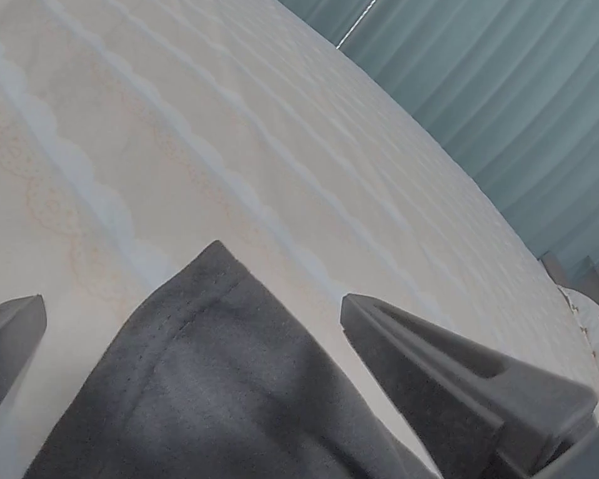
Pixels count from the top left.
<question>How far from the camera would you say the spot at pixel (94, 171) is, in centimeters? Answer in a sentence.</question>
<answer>The estimated depth of the spot at pixel (94, 171) from the camera is 11.3 centimeters.</answer>
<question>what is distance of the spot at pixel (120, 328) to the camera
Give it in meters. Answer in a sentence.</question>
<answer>From the viewpoint of this photo, the spot at pixel (120, 328) is 0.095 meters away.</answer>
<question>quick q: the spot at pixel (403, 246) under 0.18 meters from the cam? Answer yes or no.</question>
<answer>no</answer>
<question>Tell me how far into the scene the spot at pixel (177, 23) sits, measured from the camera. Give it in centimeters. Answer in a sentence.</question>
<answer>The depth of the spot at pixel (177, 23) is 25.2 centimeters.</answer>
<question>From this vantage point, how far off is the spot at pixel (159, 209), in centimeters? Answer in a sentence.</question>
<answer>Seen from the camera, the spot at pixel (159, 209) lies at a depth of 13.0 centimeters.</answer>
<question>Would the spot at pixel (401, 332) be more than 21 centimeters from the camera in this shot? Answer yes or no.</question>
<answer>no</answer>
